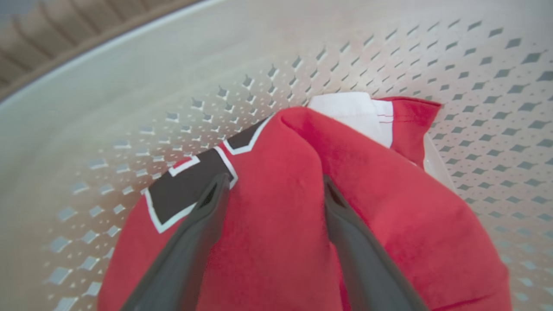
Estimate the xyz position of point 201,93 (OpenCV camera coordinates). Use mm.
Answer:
(-29, -22, 82)

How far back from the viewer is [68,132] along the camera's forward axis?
0.206 ft

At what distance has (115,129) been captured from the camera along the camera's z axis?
0.244ft

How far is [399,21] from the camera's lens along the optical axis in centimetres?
8.7

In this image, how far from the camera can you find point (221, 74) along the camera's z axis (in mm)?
78

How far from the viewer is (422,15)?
86 mm

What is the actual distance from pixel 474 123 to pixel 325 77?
0.11m

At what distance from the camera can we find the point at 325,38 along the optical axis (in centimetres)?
8.2

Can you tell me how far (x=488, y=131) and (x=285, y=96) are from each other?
0.14 metres

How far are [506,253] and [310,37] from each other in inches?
7.71

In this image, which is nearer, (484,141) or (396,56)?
(396,56)

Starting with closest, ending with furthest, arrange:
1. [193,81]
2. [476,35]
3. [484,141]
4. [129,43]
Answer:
1. [129,43]
2. [193,81]
3. [476,35]
4. [484,141]

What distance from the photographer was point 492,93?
0.12 meters

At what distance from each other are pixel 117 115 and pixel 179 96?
0.02 metres

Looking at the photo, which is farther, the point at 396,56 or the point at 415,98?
the point at 415,98

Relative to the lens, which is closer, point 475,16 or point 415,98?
point 475,16

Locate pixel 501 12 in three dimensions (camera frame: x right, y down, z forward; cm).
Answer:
(10.0, -6.2, 8.6)

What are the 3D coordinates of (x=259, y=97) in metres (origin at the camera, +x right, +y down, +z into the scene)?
(-0.008, -0.026, 0.104)

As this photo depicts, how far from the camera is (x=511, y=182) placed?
0.13 metres

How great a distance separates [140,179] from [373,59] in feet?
0.45

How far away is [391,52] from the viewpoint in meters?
0.11

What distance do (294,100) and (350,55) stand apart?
0.124ft

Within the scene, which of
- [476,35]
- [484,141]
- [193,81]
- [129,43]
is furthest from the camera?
[484,141]
